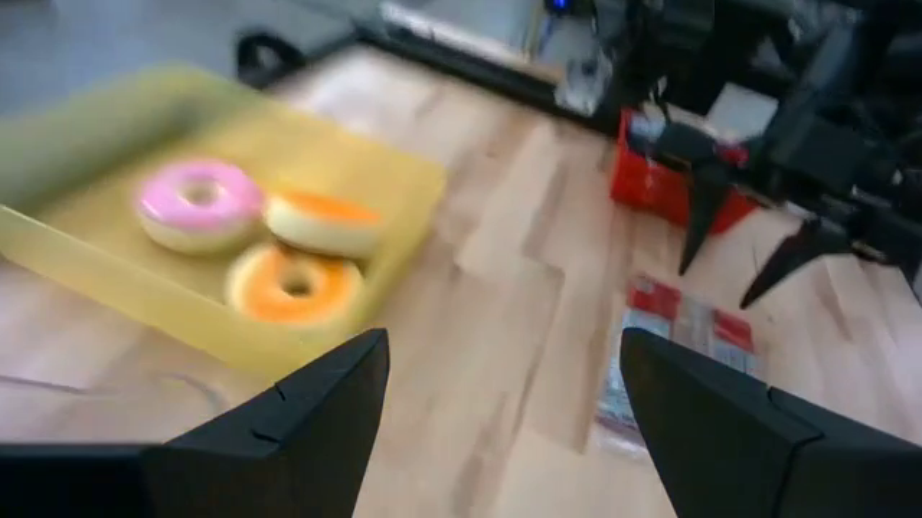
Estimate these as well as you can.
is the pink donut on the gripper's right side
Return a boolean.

false

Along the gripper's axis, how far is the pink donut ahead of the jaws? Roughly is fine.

approx. 9 inches

